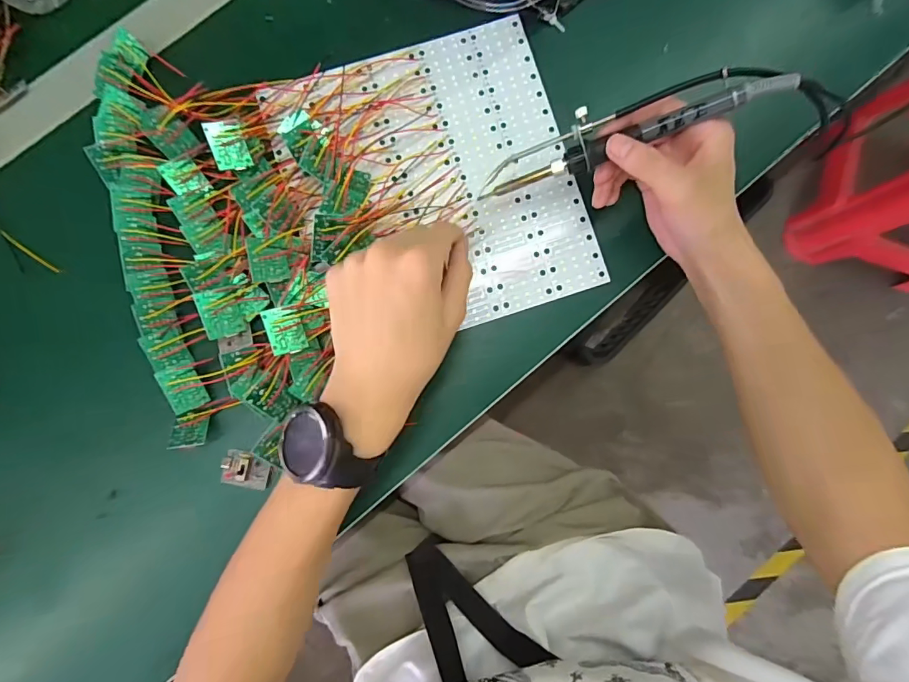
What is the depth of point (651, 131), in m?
0.309
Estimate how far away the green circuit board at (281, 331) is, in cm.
34.4
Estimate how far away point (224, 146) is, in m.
0.347
